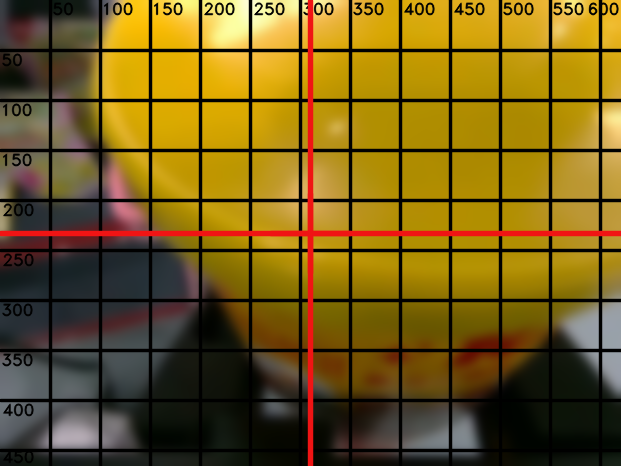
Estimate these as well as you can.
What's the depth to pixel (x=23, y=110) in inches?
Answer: It's roughly 24.2 inches from the lens.
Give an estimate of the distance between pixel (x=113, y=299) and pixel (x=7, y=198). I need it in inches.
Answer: Looks like 16.8 inches.
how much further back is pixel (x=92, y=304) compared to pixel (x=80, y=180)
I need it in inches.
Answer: 14.2 inches farther.
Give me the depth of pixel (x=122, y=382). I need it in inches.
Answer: 44.2 inches, roughly.
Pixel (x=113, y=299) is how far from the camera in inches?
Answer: 43.0 inches or so.
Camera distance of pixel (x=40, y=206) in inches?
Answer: Maybe 29.5 inches.
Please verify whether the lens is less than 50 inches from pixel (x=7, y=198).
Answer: yes
